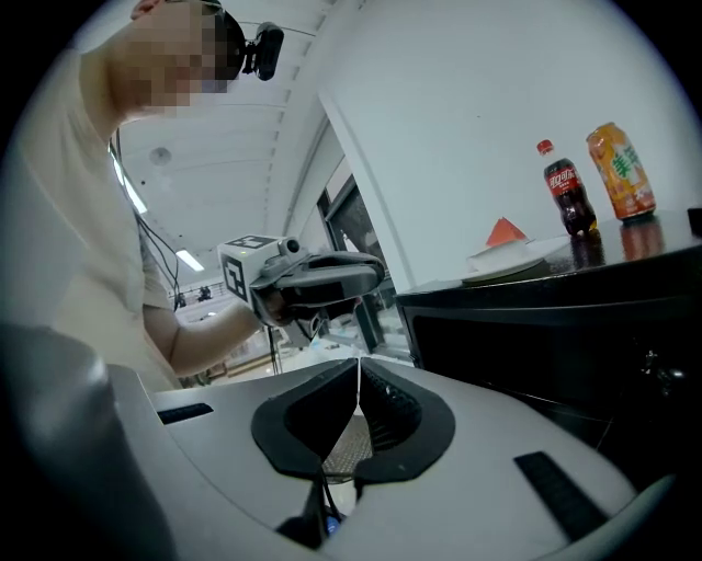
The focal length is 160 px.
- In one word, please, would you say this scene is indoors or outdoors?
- Indoors
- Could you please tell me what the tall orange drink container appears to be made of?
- It appears to be made of metal.
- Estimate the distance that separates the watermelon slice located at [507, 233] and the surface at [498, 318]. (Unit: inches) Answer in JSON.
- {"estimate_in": 10}
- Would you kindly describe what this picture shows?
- A fisheye view past a gripper's black jaws shows a person in a light shirt holding a similar device, beside a dark surface with a cola bottle, an orange can and a plate with a red wedge-shaped item.
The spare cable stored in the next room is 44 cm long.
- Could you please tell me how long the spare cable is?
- It is 44 cm long.
